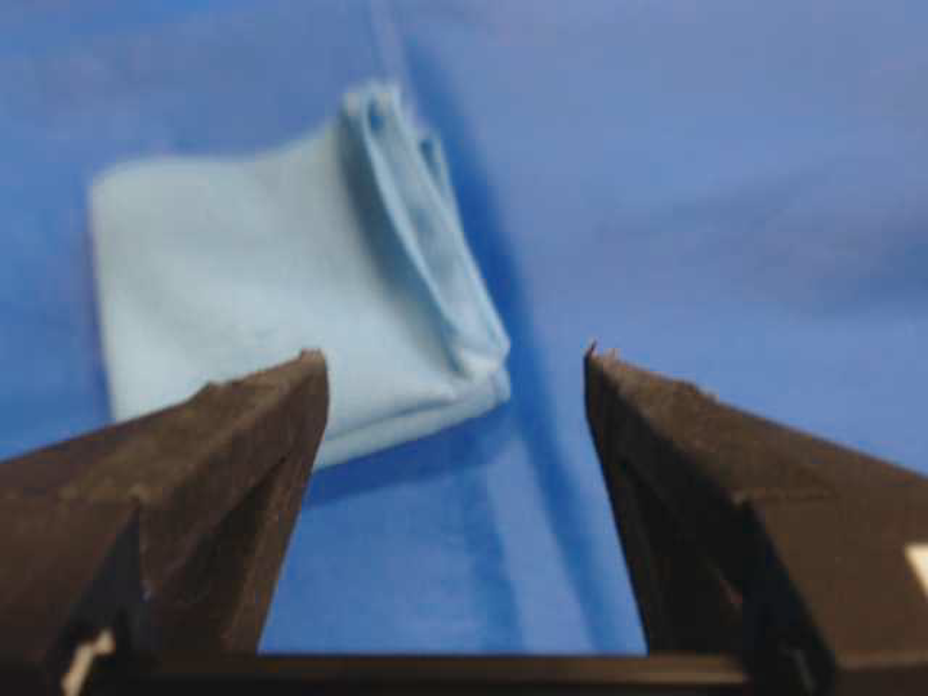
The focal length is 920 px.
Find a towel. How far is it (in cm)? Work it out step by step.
Position in the image: (324, 242)
Endpoints: (105, 354), (465, 237)
Size in the image = √((465 − 105)² + (354 − 237)²) = 379 px
Actual size ≈ 14.5 cm
Depth = focal length × actual size ÷ size in the image = 920 × 14.5 ÷ 379 = 35.2 cm
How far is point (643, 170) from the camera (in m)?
0.391
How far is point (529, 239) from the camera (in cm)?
38.1
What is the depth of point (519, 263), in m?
0.376
